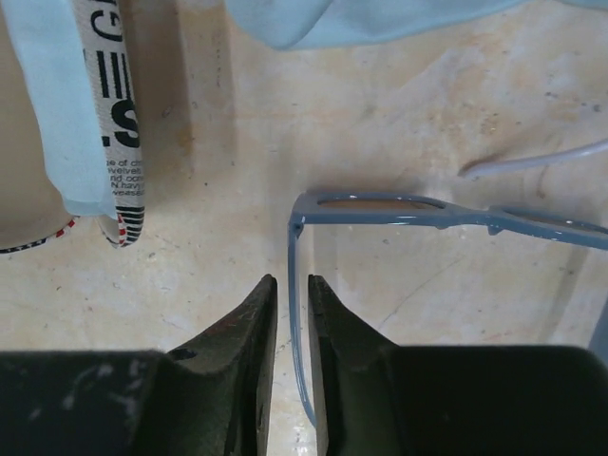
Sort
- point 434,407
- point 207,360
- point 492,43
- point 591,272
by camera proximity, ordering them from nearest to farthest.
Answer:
1. point 434,407
2. point 207,360
3. point 492,43
4. point 591,272

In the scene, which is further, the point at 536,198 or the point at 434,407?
the point at 536,198

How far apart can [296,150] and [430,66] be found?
2.62 inches

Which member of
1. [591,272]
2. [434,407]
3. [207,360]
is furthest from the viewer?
[591,272]

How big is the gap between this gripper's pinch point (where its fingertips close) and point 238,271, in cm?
5.0

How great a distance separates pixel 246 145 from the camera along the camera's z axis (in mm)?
170

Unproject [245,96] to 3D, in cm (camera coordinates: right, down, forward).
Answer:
(-2.6, -5.9, 16.3)

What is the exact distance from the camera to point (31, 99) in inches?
6.22

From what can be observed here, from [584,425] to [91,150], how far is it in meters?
0.182

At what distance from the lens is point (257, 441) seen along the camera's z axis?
0.238ft

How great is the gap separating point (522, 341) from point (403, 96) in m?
0.139

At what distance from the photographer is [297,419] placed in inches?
8.50

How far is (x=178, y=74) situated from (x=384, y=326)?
0.512 ft

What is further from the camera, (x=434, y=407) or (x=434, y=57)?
(x=434, y=57)

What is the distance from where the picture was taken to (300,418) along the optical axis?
215 mm

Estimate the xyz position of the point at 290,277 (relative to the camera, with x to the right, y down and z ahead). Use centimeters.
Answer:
(-0.7, 2.3, 18.7)

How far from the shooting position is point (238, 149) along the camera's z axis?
170mm

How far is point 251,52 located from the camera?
158 mm

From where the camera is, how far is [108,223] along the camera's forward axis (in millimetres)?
160

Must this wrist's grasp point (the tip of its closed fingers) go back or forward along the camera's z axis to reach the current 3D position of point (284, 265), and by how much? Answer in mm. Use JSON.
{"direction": "forward", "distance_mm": 38}

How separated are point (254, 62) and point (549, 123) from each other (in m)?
0.130

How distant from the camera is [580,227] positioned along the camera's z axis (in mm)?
171

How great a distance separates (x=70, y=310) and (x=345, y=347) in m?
0.186

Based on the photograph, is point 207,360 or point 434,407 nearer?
point 434,407

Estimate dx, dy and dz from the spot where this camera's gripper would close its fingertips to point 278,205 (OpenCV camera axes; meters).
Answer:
(-0.008, -0.032, 0.028)

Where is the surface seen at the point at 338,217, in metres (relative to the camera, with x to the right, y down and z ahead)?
(0.016, -0.006, 0.170)

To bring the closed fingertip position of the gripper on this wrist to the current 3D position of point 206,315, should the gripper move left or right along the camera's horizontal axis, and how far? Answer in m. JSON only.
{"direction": "left", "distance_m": 0.048}
